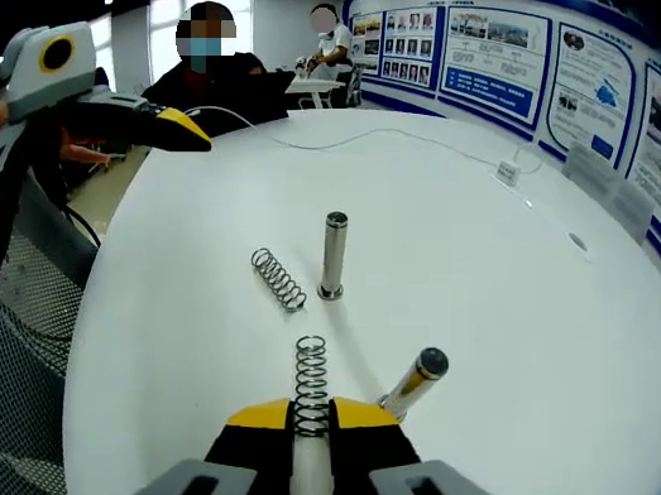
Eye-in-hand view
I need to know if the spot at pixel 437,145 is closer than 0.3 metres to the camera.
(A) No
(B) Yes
A

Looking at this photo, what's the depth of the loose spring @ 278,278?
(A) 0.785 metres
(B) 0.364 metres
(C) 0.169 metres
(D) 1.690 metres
C

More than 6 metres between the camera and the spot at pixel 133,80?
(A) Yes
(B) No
B

